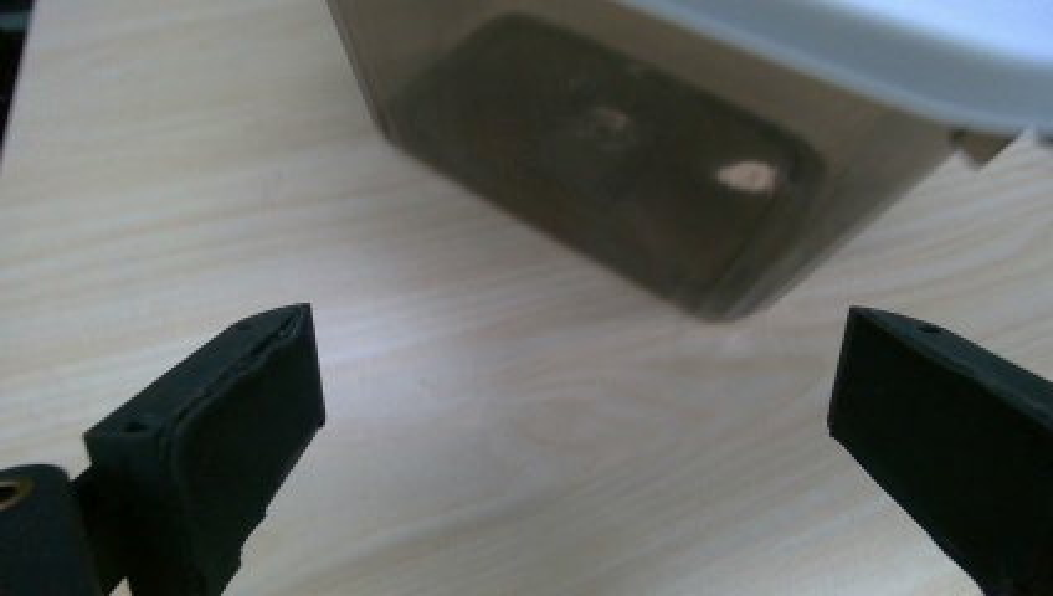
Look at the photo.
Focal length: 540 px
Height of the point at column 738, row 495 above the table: 0.0 in
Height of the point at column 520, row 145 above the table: 1.5 in
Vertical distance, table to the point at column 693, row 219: 1.7 in
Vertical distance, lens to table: 7.2 in
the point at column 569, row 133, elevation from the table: 2.2 in
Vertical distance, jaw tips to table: 3.3 in
